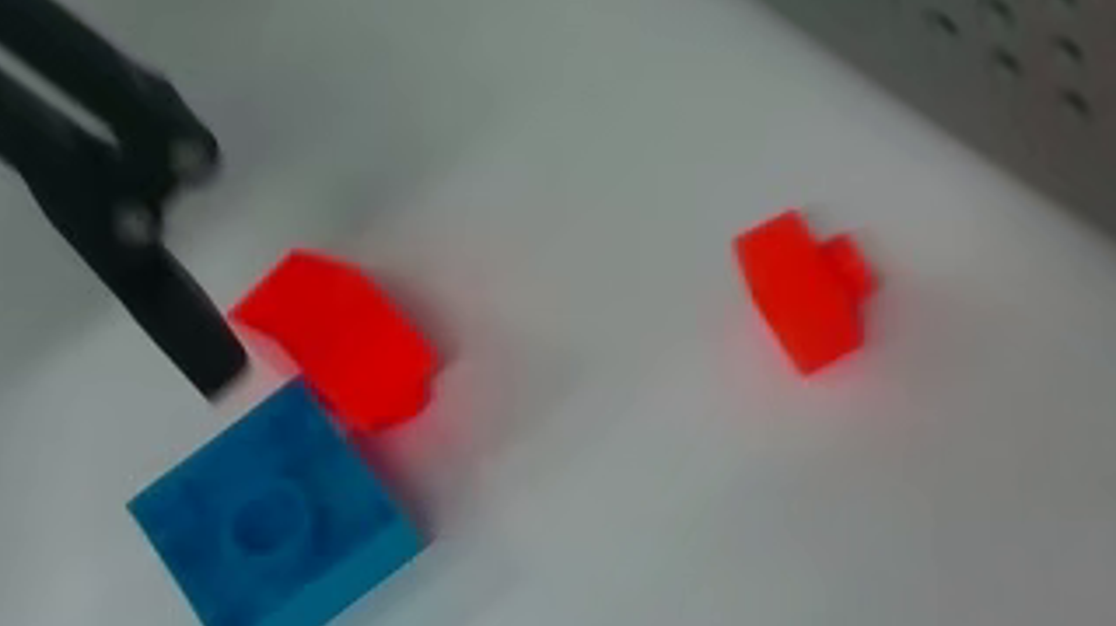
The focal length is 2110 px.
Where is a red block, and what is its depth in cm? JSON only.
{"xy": [344, 333], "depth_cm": 30.8}
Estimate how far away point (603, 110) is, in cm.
32.8
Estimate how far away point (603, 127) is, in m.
0.326
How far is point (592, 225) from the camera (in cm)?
31.8
